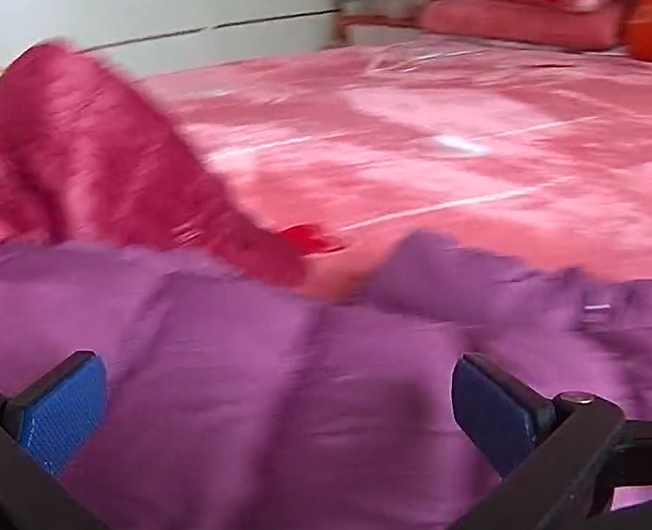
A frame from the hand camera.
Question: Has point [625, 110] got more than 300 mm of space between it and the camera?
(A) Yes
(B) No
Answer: A

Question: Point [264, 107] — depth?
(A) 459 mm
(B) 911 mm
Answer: B

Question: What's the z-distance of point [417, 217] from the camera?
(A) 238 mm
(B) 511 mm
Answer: B

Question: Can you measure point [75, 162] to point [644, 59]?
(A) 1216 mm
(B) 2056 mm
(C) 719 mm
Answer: A

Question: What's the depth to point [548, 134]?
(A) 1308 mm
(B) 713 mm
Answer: B

